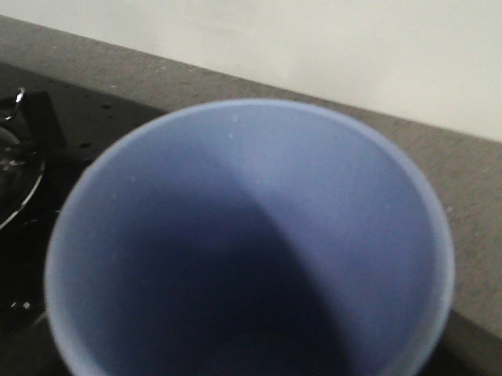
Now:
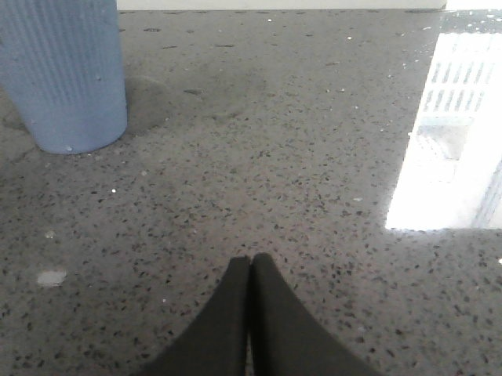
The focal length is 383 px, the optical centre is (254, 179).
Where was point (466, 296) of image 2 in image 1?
out of view
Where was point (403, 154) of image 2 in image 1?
out of view
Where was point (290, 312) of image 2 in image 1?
on the gripper
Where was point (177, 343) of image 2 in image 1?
on the gripper
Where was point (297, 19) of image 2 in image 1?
out of view
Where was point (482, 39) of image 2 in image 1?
out of view
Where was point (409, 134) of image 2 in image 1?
out of view
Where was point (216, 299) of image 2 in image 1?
on the gripper
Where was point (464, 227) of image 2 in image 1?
out of view
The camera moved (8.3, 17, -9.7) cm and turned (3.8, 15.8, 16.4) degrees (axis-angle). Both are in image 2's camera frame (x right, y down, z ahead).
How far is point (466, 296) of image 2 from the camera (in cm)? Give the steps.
In image 1: out of view, so can't triangulate
Depth ≈ 15.7 cm
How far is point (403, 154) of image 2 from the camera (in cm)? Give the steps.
In image 1: out of view, so can't triangulate
Depth ≈ 24.0 cm
